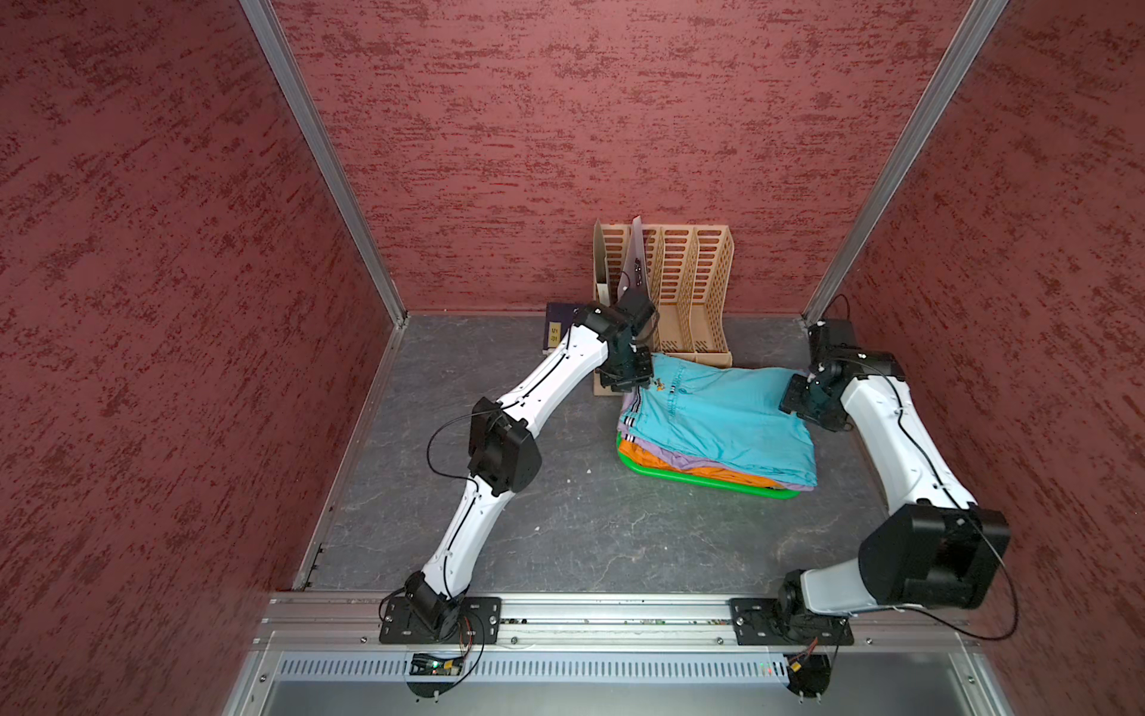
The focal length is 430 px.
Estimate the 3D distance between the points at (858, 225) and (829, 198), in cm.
10.4
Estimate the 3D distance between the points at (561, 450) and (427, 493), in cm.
29.4
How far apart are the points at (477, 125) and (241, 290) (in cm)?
51.8
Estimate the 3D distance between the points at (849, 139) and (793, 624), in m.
0.919
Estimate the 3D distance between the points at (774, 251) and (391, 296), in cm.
102.6
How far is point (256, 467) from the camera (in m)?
0.738
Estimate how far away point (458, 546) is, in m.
0.633
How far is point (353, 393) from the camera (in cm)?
104.2
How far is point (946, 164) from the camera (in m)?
0.813
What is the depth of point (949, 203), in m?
0.802
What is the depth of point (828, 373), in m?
0.600
